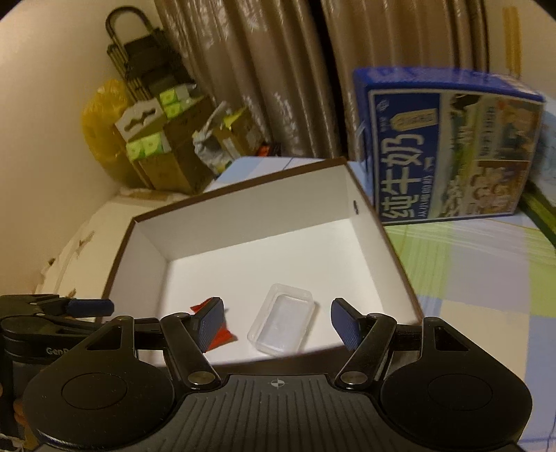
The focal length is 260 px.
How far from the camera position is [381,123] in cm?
26.7

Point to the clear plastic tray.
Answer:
(281,321)

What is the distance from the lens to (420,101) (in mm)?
234

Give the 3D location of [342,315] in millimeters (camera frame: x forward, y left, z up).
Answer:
(111, -29, -34)

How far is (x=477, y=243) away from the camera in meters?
0.316

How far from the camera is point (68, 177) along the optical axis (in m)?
1.183

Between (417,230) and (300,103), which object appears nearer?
(417,230)

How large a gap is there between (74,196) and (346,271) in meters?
1.673

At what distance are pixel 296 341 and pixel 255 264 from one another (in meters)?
0.146

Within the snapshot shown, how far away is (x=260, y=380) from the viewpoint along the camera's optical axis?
0.188 feet

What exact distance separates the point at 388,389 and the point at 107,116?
5.221ft

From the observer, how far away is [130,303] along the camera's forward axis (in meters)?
0.326

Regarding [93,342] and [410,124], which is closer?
[93,342]

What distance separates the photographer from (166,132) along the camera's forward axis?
98.3 centimetres

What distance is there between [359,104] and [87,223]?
169.4 cm

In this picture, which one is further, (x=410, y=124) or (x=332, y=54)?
(x=332, y=54)

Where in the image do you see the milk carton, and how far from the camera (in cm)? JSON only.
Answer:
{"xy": [448, 153], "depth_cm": 27.5}

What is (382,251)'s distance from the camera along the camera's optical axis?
25.7 centimetres

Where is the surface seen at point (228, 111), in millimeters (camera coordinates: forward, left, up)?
(1098, 231, 602)
